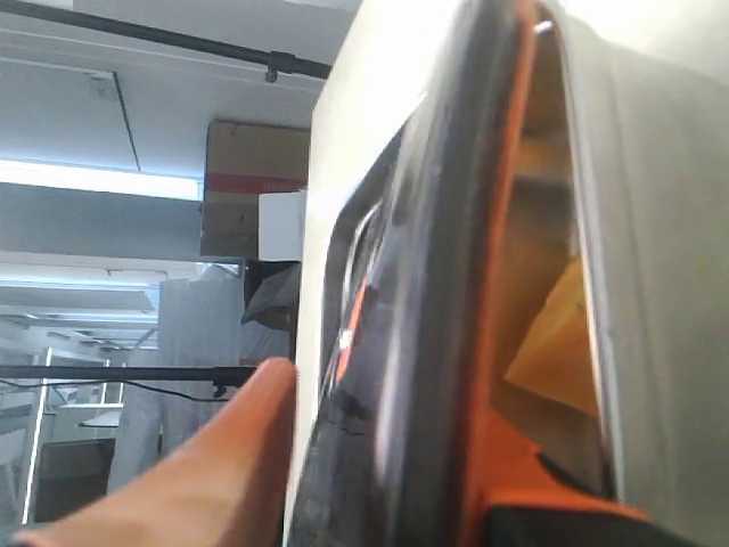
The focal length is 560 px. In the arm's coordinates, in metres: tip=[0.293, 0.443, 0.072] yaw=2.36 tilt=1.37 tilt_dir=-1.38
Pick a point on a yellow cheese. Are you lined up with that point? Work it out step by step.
Yellow cheese: at (558, 342)
Where the gripper would land if lowered straight down: (706, 402)
Error right in the image ≈ 0.000 m
Error up in the image ≈ 0.014 m
Image right, in the arm's axes = (cos(yaw), sin(yaw)) = (cos(2.36), sin(2.36)) = (-0.710, 0.704)
Image up, in the arm's axes = (-sin(yaw), cos(yaw)) = (-0.704, -0.710)
Move = error right × image right + error up × image up = 0.000 × (-0.710, 0.704) + 0.014 × (-0.704, -0.710) = (-0.010, -0.010) m
New position = tip + move = (0.293, 0.443) + (-0.010, -0.010) = (0.283, 0.433) m
Distance to move = √((-0.010)² + (-0.010)²) = 0.014 m
Lined up (within 0.02 m)? 0.014 < 0.02, so yes
